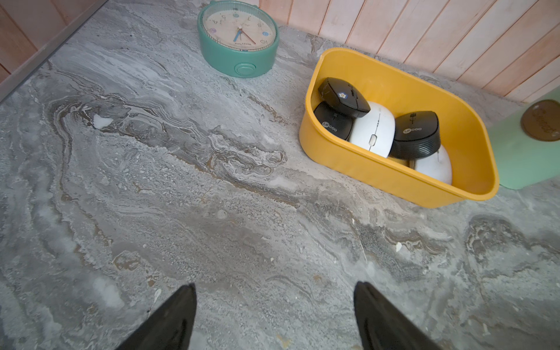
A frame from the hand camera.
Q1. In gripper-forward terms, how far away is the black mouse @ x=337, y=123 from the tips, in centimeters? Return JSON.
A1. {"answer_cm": 19.7}

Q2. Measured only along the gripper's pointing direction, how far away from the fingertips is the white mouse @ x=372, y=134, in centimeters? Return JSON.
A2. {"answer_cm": 19.8}

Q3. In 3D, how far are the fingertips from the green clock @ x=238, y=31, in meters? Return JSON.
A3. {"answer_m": 0.339}

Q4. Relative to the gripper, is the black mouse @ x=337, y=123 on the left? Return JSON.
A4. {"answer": false}

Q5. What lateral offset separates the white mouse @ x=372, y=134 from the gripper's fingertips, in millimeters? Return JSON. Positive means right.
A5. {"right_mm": 131}

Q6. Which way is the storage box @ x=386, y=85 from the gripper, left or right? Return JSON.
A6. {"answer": "right"}

